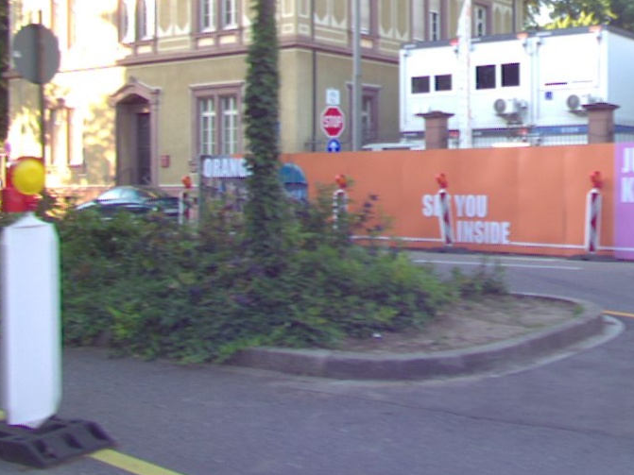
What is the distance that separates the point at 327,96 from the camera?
1274 inches

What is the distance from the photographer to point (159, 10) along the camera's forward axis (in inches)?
1409

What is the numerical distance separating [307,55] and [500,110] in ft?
23.8

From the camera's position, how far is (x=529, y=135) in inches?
1072

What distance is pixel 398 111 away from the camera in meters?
35.3

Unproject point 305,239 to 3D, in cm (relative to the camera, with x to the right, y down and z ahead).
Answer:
(-8, 2, 877)

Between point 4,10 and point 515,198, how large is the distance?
33.0m

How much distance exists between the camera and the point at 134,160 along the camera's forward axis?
38123mm

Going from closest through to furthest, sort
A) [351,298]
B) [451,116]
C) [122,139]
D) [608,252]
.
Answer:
1. [351,298]
2. [608,252]
3. [451,116]
4. [122,139]

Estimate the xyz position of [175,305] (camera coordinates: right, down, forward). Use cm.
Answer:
(-108, 52, 790)

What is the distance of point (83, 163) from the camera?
1546 inches

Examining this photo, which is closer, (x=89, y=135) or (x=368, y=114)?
(x=368, y=114)

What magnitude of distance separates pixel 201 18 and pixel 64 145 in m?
9.22

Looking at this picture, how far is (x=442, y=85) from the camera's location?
105 ft

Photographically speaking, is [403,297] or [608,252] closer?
[403,297]

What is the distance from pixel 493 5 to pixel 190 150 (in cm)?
1487

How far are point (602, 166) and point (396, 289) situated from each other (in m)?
9.51

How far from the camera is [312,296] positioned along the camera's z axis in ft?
24.0

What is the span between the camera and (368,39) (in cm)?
3377

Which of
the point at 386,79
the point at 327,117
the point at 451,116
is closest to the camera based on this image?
the point at 451,116

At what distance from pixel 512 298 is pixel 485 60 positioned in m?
20.7

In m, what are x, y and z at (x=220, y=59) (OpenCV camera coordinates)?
(-3.25, -6.03, 33.68)
